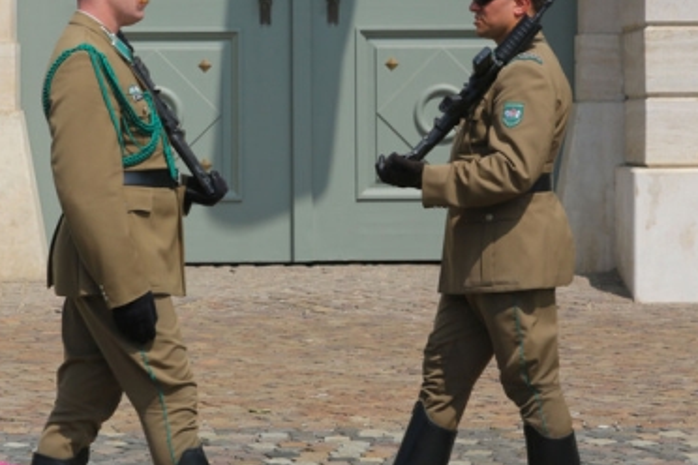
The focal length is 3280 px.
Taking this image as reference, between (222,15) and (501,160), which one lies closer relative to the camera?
(501,160)

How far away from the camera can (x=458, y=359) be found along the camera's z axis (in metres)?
9.64

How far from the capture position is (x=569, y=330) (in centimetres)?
1680

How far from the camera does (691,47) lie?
61.3 feet

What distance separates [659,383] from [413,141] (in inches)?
244

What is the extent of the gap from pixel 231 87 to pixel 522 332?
428 inches

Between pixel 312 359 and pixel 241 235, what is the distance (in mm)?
4839

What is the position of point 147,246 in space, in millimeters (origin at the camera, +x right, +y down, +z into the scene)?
(-519, 36, 8435)

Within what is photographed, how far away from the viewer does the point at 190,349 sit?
15651mm

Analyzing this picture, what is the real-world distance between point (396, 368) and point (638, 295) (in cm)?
397

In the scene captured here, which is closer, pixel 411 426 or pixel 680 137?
pixel 411 426

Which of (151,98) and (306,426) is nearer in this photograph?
(151,98)

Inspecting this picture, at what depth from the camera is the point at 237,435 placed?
1216cm

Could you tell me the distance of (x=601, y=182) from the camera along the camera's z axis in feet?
64.7

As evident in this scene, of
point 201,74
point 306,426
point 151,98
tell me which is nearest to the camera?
point 151,98

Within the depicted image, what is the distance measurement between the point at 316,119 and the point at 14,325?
343 cm

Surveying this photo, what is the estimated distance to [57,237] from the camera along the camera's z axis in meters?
8.66

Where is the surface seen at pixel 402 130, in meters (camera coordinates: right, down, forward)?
(0.33, -0.62, 20.02)

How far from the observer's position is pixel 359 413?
13.0 m

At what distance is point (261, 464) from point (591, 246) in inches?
339

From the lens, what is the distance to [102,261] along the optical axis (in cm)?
818

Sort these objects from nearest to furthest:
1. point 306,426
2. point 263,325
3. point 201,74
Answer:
point 306,426
point 263,325
point 201,74

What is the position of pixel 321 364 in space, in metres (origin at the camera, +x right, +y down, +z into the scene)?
(-0.12, 0.61, 15.03)
